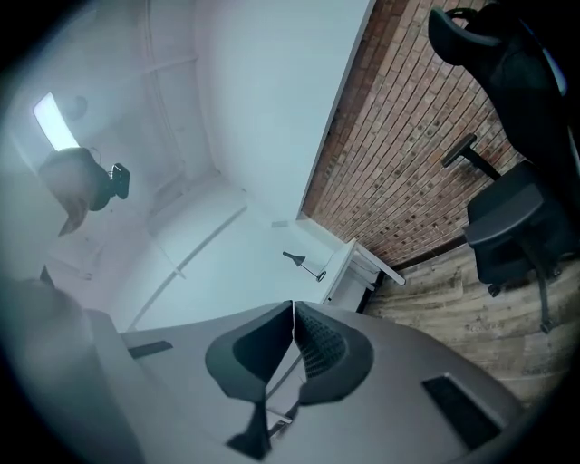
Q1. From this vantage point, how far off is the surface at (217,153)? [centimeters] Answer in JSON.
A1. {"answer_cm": 164.7}

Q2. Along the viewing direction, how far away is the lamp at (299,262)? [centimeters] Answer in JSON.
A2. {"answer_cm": 135.5}

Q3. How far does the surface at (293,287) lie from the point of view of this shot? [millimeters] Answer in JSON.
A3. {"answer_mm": 1421}

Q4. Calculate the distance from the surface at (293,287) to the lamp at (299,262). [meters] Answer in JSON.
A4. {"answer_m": 0.311}

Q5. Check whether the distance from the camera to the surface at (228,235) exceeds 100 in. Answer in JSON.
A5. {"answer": false}

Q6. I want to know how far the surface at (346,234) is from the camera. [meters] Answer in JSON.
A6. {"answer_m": 1.476}

